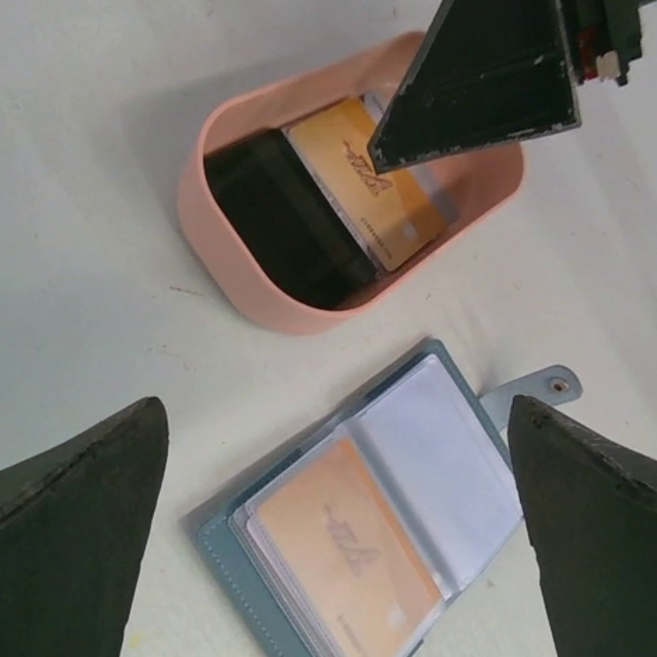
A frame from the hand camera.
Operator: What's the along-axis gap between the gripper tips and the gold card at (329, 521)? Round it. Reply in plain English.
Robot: Estimated 2 centimeters.
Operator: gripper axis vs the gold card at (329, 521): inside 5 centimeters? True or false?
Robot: False.
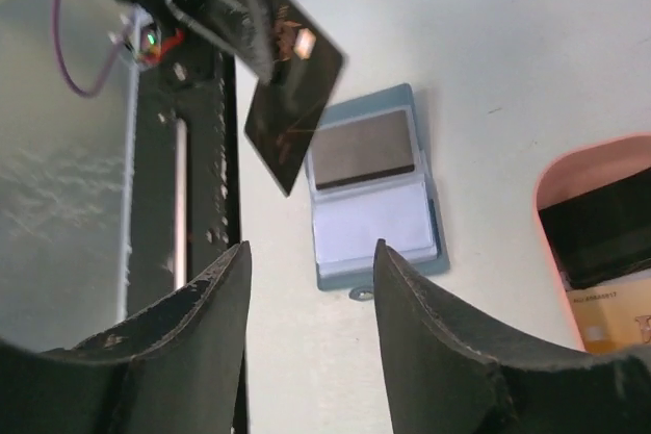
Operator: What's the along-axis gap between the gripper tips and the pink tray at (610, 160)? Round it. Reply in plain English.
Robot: Estimated 12 centimeters.
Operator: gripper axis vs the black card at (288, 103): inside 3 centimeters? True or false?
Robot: True.
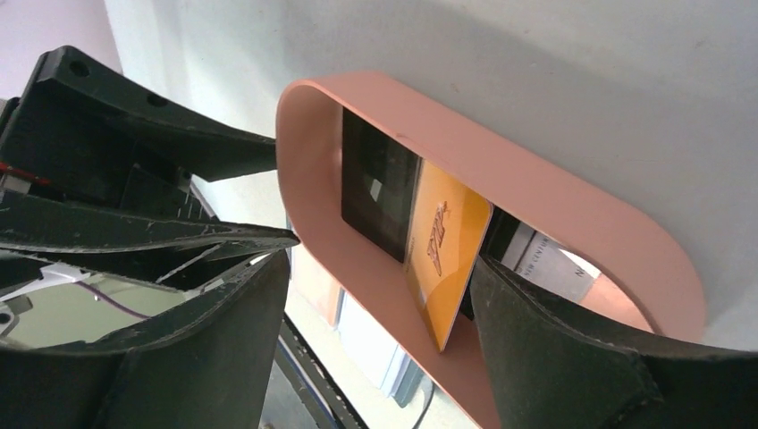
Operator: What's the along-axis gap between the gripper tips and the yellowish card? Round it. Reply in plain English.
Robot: Estimated 2 centimeters.
